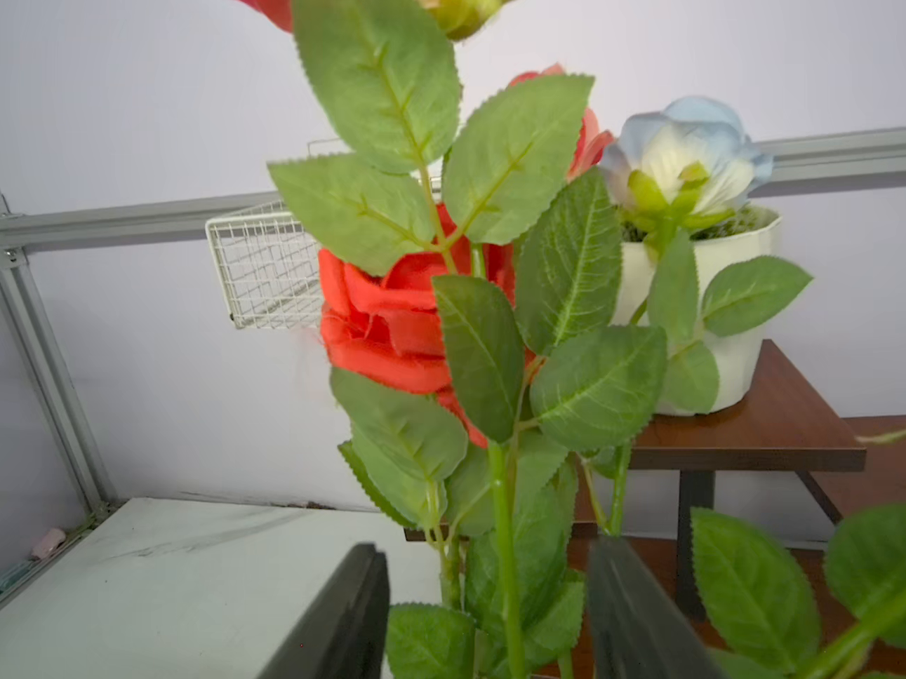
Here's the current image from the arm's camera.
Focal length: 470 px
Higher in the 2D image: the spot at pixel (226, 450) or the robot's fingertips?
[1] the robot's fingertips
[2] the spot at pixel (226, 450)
[2]
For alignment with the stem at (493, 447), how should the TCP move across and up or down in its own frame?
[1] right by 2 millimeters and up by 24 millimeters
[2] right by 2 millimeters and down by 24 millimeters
[2]
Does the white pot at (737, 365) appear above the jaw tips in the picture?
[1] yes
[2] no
[1]
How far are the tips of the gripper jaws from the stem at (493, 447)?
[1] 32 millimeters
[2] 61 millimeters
[2]
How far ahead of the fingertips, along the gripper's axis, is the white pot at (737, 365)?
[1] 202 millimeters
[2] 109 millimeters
[1]
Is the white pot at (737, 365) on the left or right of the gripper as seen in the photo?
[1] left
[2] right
[2]
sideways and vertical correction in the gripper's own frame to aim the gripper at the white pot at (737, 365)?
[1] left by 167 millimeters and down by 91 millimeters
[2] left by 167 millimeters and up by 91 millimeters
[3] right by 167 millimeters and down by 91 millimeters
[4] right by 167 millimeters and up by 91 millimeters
[3]
